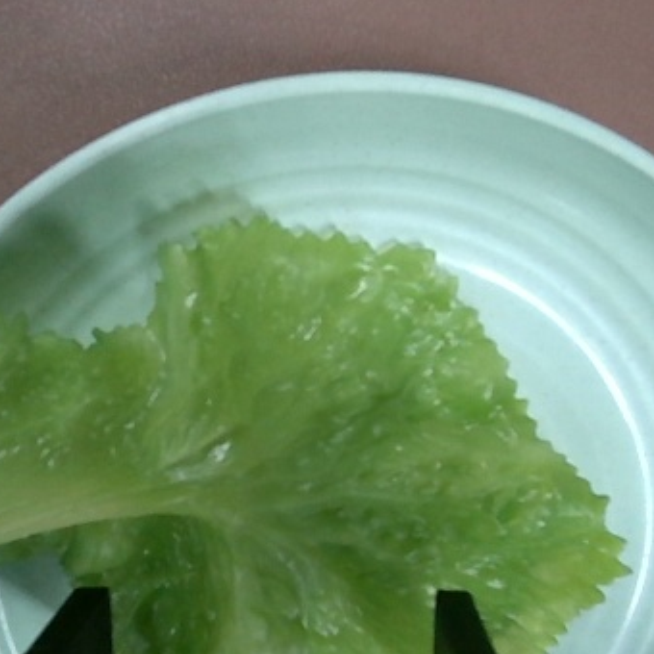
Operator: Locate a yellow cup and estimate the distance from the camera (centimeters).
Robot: I'd need a view that shows the yellow cup, and this one doesn't.
Operator: Determine the left-right offset of the lettuce near (252, 474) from the fingertips.
Robot: Left 0.1 cm
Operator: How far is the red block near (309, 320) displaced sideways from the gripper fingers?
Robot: I don't see a red block.
